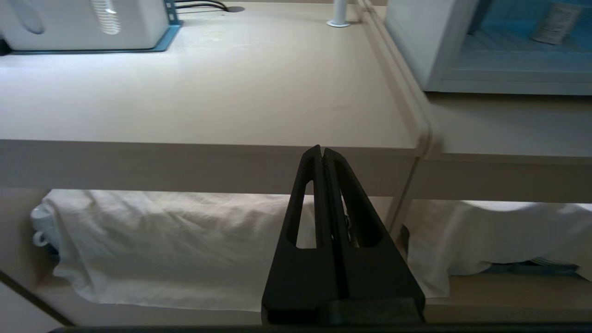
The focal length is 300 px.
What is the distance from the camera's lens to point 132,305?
2.460 feet

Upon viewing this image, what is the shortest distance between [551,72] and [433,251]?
0.45 m

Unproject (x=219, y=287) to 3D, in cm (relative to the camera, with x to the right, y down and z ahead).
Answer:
(-19.0, 28.9, 75.4)

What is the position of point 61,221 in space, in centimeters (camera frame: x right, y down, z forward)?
(-55.9, 12.0, 71.9)

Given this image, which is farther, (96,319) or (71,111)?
(96,319)

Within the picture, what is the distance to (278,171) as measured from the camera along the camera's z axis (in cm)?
42.1

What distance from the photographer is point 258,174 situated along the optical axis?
1.402 ft

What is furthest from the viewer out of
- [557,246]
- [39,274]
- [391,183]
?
[39,274]

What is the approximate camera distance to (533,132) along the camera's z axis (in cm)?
42.3

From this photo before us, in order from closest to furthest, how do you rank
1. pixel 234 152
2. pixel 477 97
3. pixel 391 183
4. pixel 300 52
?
pixel 234 152 → pixel 391 183 → pixel 477 97 → pixel 300 52

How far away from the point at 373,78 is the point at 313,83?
108mm

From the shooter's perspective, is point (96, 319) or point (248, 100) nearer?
point (248, 100)

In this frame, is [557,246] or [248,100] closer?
[248,100]

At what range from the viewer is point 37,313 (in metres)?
0.79

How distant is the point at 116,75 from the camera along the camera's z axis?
53.3 centimetres

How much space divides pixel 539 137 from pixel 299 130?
13.10 inches

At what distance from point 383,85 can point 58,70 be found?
0.58 m

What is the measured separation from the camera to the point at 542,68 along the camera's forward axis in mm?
454

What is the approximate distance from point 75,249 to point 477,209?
0.95 m

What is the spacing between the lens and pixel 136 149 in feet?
1.31

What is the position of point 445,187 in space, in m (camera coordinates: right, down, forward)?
(0.218, 0.023, 0.443)

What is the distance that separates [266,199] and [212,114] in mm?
306

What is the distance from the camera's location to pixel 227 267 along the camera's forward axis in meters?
0.74
